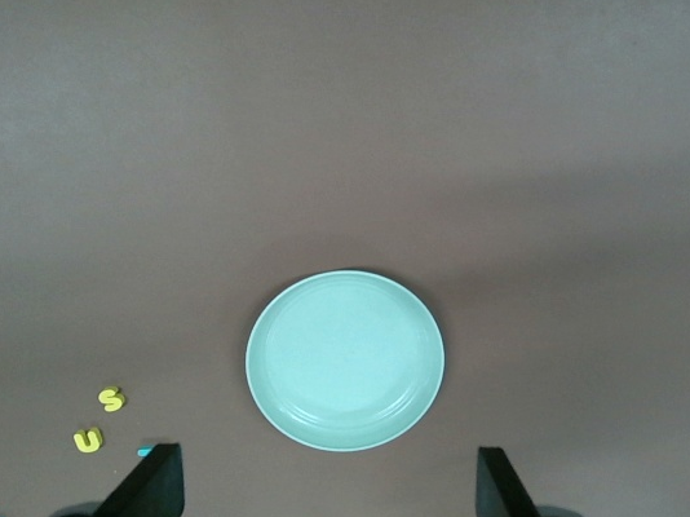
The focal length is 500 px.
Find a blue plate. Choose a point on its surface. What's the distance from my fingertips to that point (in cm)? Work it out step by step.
Where the fingertips would meet: at (334, 458), depth ≈ 16.4 cm
Blue plate: at (345, 350), depth ≈ 51.9 cm
Forward = object depth − fingertip depth = 51.9 − 16.4 = 35.5 cm
Right of the fingertips ≈ -1.2 cm
Down from the fingertips ≈ 1.8 cm
Distance = √(forward² + right² + down²) = √(35.5² + (-1.2)² + 1.8²) = 35.6 cm
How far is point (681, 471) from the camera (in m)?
0.60
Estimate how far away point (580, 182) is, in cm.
48.9
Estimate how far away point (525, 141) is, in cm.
47.4
